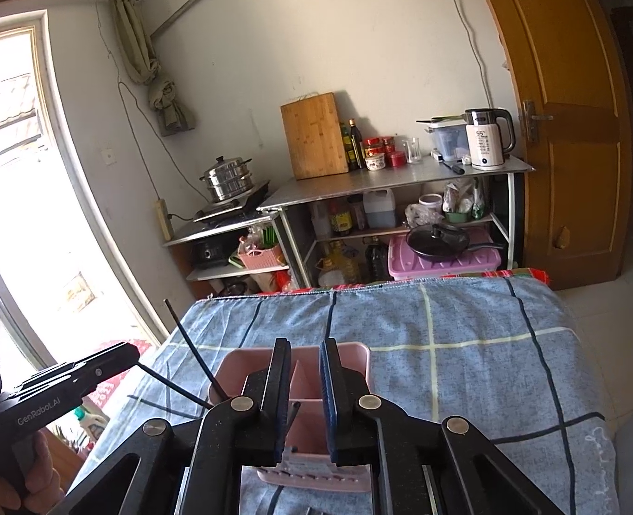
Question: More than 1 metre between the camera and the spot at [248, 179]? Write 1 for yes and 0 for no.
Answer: 1

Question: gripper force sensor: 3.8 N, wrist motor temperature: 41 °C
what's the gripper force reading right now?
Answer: the gripper force is reading 3.8 N.

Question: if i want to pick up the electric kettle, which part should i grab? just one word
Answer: handle

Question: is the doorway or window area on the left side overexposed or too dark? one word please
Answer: overexposed

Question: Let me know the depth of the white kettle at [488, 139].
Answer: 0.868 metres

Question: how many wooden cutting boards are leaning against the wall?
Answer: there's one wooden cutting board leaning against the wall.

